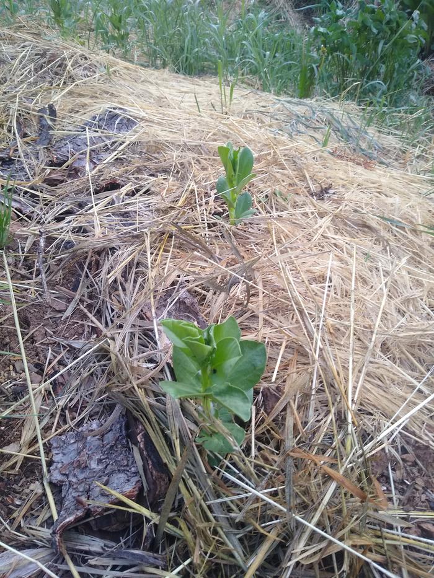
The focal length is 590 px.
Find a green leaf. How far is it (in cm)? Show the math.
Position in the image: (248, 365)
Endpoints: (240, 388), (258, 341)
Size in pixels = √((258 − 240)² + (388 − 341)²) = 50 px
Physical size ≈ 4.9 cm
Distance from the camera = focal length × physical size / size in pixels = 590 × 4.9 / 50 = 57.8 cm
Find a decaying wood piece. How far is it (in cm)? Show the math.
Position in the image: (90, 471)
Endpoints: (54, 541), (124, 417)
Size in pixels = √((124 − 54)² + (541 − 417)²) = 142 px
Physical size ≈ 14.2 cm
Distance from the camera = focal length × physical size / size in pixels = 590 × 14.2 / 142 = 59.0 cm
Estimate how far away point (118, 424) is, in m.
0.620
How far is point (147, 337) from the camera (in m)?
0.677
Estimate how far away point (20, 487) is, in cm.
58.5
